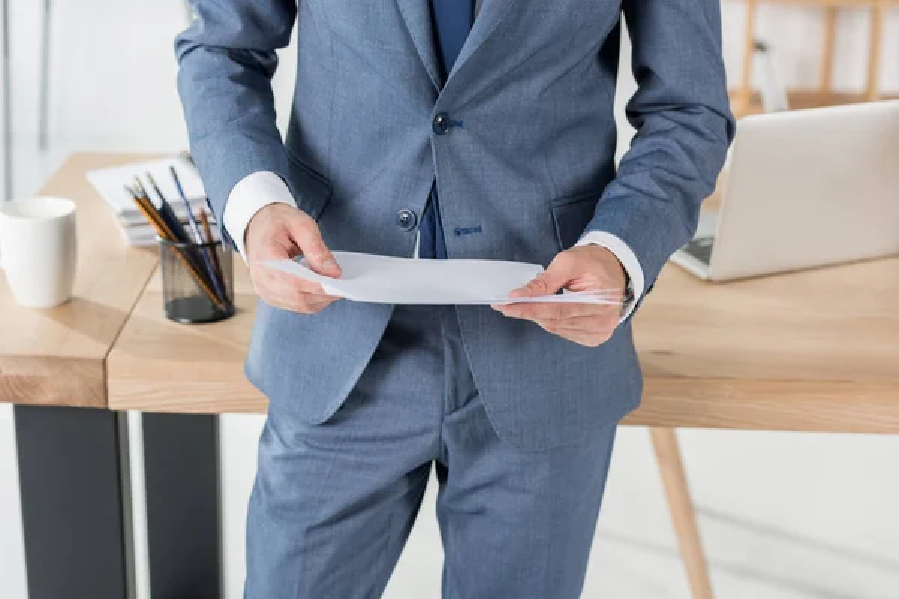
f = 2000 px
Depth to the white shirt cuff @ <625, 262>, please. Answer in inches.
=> 64.0
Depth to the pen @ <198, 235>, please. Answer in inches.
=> 80.0
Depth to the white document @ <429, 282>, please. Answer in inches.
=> 61.8
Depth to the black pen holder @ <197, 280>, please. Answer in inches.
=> 79.4
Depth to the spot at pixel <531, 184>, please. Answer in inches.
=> 65.3
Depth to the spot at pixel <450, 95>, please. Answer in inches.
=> 63.4
